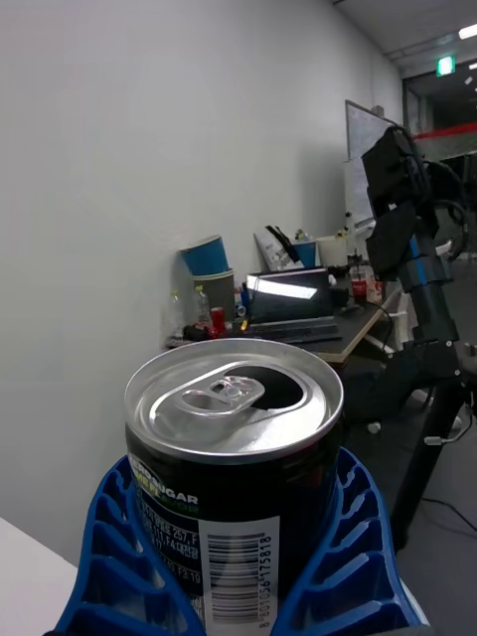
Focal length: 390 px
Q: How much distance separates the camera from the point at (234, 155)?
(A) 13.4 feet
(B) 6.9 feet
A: B
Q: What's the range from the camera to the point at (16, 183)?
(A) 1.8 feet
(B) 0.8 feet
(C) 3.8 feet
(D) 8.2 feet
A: C
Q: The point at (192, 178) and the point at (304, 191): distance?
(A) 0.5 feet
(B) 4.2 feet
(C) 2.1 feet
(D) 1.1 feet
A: B
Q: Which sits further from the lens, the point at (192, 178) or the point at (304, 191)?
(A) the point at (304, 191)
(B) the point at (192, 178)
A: A
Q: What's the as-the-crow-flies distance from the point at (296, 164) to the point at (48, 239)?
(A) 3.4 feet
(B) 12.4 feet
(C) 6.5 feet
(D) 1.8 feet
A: C
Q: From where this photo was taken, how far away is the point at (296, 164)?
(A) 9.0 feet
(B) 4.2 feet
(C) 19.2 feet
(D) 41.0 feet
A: A
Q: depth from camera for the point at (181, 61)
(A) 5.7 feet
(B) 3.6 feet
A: A
